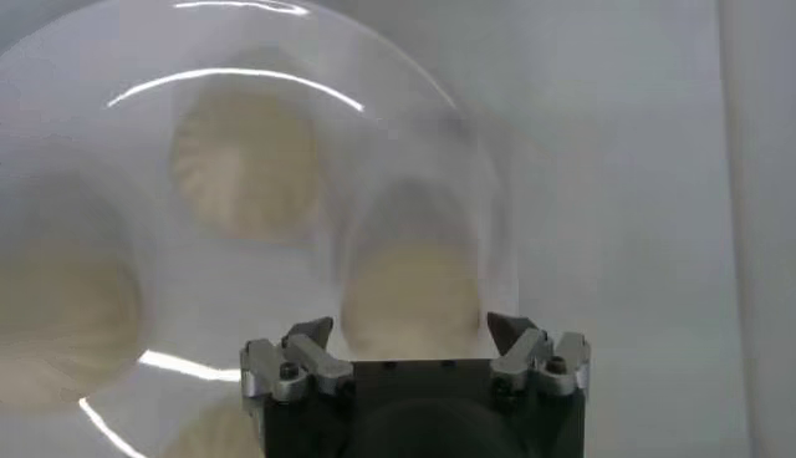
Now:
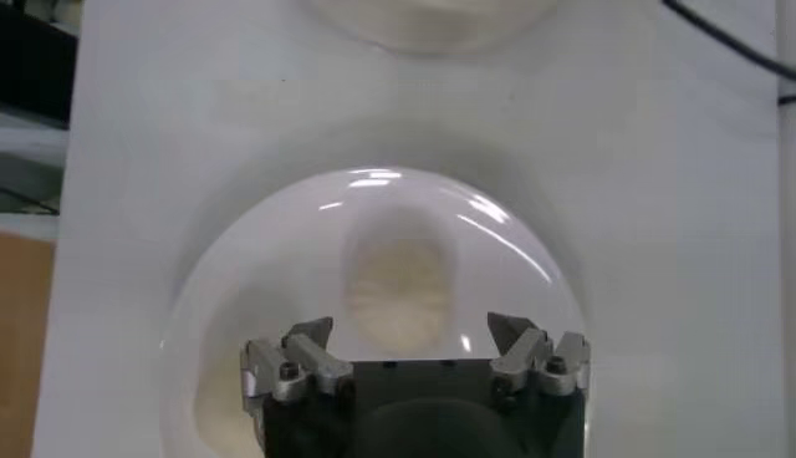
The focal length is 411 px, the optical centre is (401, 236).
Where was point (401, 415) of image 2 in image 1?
on the gripper
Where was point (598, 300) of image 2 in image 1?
[520, 153]
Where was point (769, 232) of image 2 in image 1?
[709, 59]
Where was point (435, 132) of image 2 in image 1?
out of view
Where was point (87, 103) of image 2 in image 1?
out of view
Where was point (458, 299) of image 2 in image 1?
[337, 160]
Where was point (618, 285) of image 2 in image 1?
[542, 133]
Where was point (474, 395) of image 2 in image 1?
on the gripper
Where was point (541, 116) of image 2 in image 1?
out of view
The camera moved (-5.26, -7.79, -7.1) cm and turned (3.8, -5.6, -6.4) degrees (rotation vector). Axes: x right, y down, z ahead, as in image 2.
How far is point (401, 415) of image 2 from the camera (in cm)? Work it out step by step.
In image 1: it moves with the camera, so can't triangulate
Estimated depth: about 13.4 cm
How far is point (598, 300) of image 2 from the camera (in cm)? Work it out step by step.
In image 1: (520, 153)
Lens distortion: small
Without the rotation = (520, 153) rotated by (-3.8, 5.6, 6.4) degrees = (571, 195)
Disparity in y = 195 - 300 = -105 px
Pixels from centre = 195 - 236 = -41 px
Depth = (focal length * move down - pixels from centre * move ahead) / disparity = (411 * (-7.79) - (-41) * (-7.1)) / (-105) = (-3201.69 - 291.1) / (-105) = -3492.79 / (-105) = 33.3 cm
